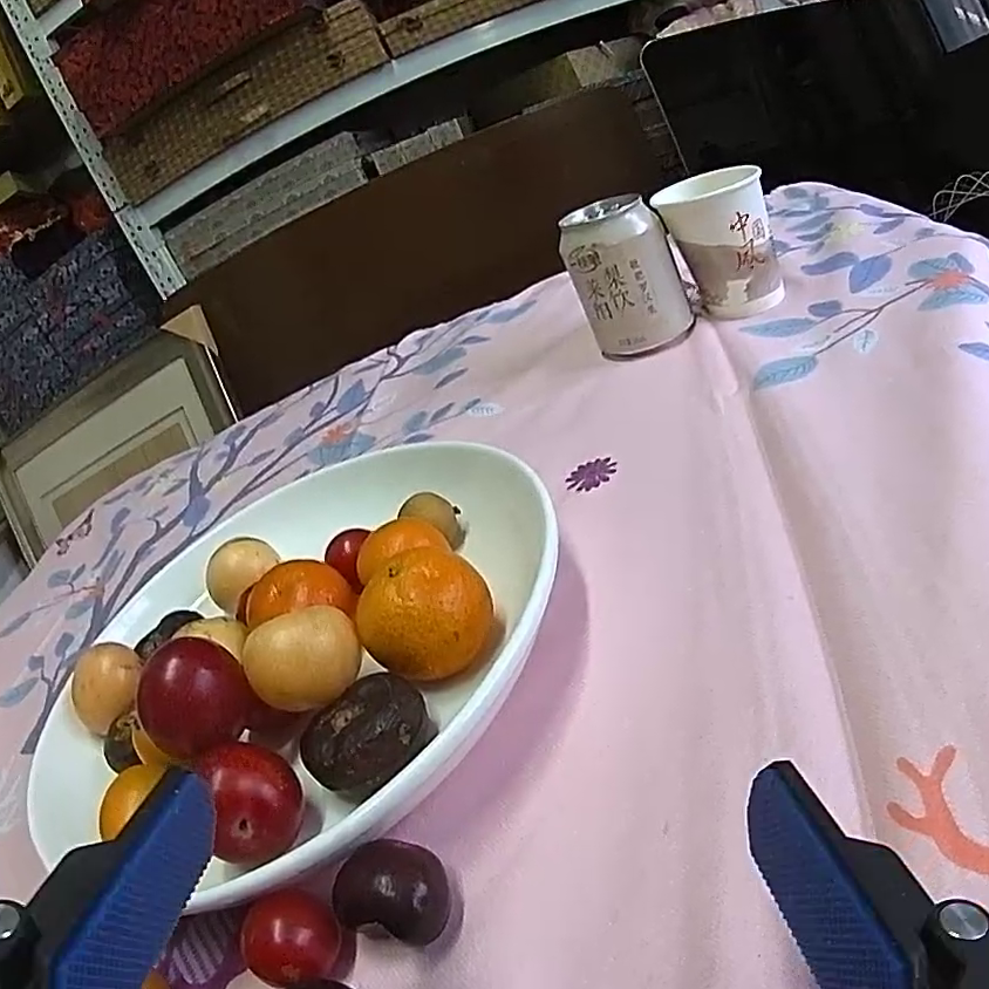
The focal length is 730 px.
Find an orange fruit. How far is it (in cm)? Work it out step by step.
Pixel: (423, 613)
Opposite edges: (389, 669), (463, 559)
Span in pixels = sqrt((463 - 389)^2 + (669 - 559)^2) = 133 px
True span: about 4.4 cm
Distance = focal length * true span / span in pixels = 730 * 4.4 / 133 = 24.2 cm
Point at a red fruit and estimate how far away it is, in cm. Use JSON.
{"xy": [293, 935], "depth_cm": 17.3}
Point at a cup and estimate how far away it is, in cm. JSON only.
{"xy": [716, 211], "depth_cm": 36.2}
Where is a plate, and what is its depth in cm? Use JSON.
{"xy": [502, 497], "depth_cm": 30.0}
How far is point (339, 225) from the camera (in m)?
1.090
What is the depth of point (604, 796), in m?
0.197
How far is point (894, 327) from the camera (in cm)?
30.0
